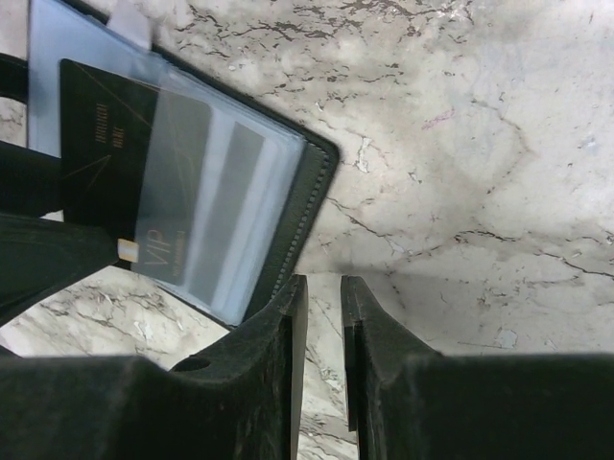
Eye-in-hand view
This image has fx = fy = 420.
<question>How far are the pincers' tips from the dark VIP credit card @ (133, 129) (cm)? Digits only.</question>
<answer>9</answer>
